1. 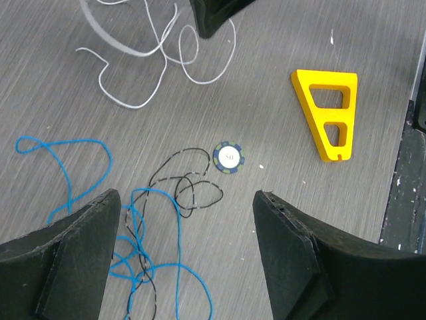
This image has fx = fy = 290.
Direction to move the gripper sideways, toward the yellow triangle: right.
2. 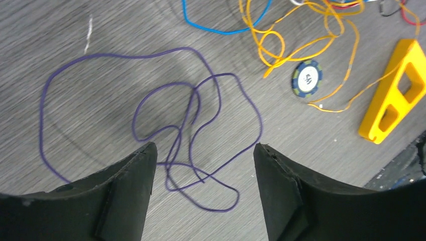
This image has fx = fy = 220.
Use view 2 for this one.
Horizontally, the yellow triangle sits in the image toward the right.
